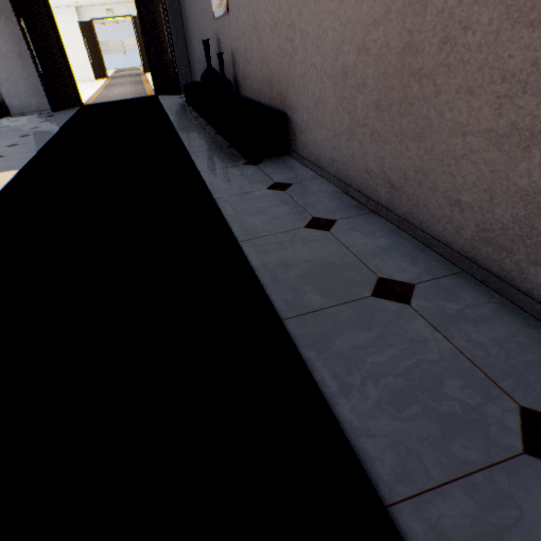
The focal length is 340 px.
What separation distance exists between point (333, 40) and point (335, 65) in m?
0.14

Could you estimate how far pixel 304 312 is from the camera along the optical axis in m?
1.50

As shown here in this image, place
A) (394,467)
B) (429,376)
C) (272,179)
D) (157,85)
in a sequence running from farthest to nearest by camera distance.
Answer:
(157,85), (272,179), (429,376), (394,467)

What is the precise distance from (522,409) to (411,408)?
1.07 feet

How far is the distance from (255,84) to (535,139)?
11.3 ft

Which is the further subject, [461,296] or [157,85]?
[157,85]

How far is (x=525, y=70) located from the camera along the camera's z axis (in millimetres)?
1259

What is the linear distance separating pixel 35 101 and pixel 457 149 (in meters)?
9.55

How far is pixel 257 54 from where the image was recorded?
375 cm

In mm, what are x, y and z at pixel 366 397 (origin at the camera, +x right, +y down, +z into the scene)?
(313, 422, 1141)

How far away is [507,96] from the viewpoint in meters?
1.34

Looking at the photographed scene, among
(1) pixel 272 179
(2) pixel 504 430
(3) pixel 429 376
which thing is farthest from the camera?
(1) pixel 272 179

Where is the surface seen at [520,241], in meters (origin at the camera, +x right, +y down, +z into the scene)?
(0.98, -0.11, 1.42)

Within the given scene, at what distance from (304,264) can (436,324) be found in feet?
2.23

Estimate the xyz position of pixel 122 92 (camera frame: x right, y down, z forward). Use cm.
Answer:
(-463, -551, 1035)

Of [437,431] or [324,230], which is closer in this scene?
[437,431]

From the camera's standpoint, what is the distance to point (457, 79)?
1515mm

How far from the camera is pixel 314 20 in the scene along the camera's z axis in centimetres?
248

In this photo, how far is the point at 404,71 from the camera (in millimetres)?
1787

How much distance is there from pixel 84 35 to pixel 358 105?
64.4 ft

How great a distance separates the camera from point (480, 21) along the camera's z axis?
1371 mm

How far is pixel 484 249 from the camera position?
1583 millimetres
